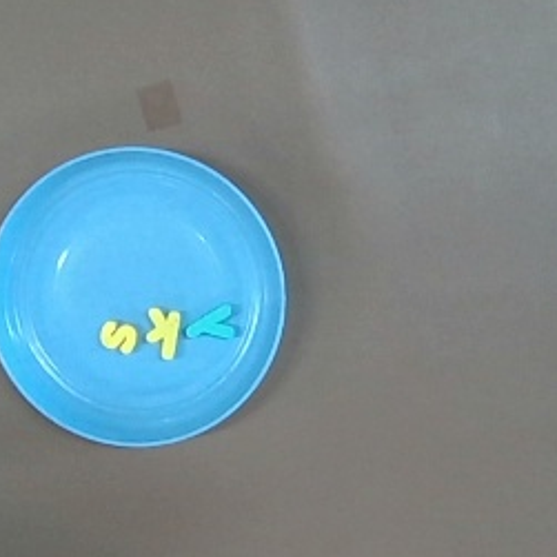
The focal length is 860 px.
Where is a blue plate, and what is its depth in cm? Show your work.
Position in the image: (134, 282)
Edges: (135, 149), (135, 444)
Span in the image = 444 - 149 = 295 px
Real span ≈ 19.7 cm
Depth = focal length * real span / span in the image = 860 * 19.7 / 295 = 57.4 cm
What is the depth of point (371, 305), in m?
0.59
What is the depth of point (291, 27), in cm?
57.0
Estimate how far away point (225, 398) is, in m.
0.58
